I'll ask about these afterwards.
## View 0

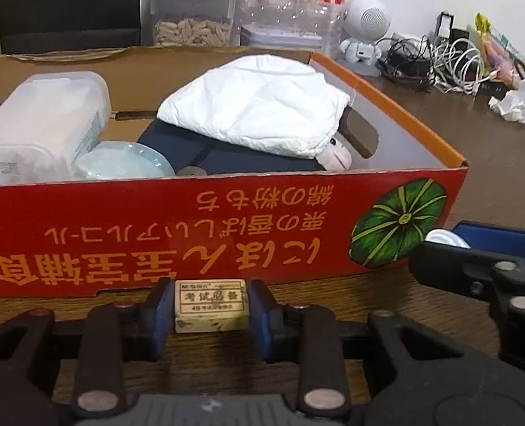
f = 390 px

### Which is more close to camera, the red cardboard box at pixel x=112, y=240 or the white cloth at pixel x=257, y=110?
red cardboard box

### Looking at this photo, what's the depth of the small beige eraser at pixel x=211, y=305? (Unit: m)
0.146

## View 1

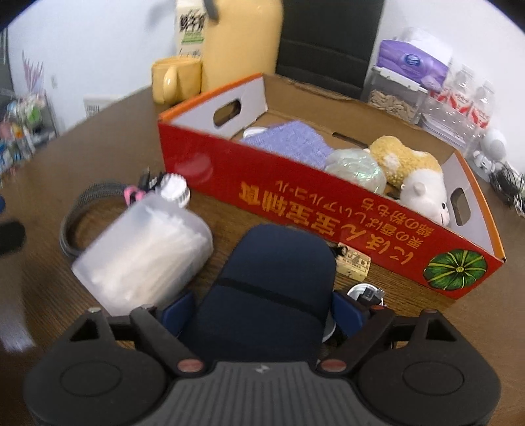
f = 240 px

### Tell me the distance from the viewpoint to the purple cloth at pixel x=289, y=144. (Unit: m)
0.269

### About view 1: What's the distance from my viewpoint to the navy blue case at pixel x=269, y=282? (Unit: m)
0.126

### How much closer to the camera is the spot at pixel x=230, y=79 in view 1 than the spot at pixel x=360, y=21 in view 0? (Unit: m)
0.204

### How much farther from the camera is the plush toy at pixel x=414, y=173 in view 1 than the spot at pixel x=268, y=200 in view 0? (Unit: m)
0.065

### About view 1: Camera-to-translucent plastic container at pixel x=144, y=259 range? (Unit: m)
0.133

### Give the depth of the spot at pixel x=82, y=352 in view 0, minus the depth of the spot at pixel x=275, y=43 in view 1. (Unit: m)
-0.257

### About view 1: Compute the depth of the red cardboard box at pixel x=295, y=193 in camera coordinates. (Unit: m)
0.179

